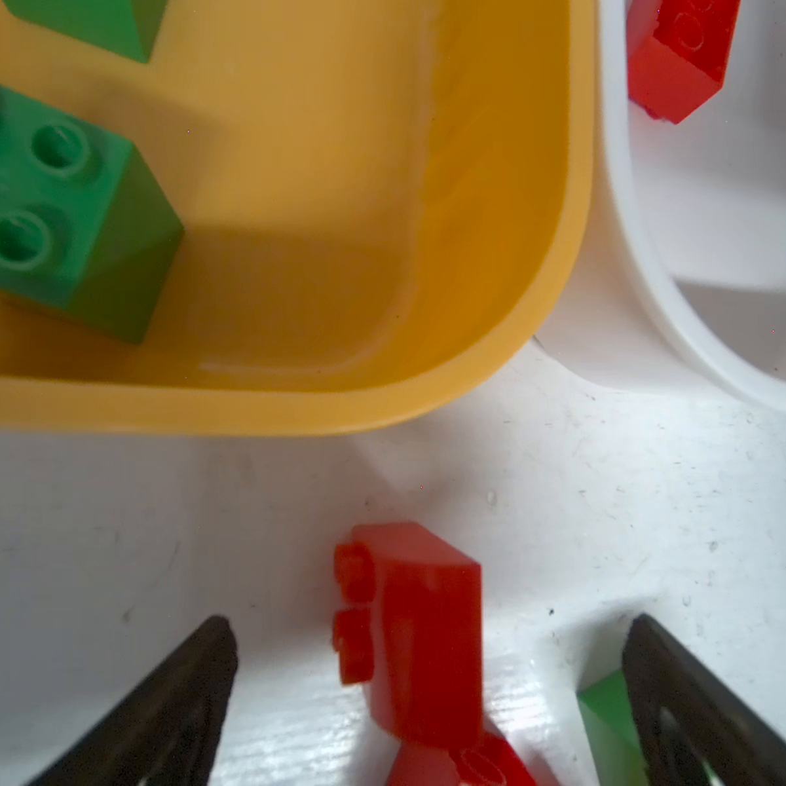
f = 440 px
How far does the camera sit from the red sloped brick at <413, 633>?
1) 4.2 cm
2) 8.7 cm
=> 2
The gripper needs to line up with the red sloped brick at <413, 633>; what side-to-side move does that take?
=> 0.2 cm to the left
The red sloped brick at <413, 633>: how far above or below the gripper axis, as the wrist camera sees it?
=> 0.8 cm up
